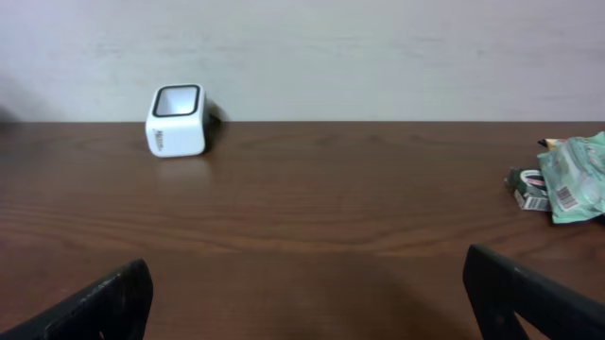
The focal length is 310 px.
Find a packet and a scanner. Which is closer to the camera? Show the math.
Packet: at (572, 175), depth ≈ 33.6 cm
Scanner: at (177, 120), depth ≈ 46.8 cm
Depths: 33.6 < 46.8
Closer to the camera: packet
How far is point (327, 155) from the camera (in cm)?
49.9
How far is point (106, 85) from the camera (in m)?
0.59
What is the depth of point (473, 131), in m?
0.56
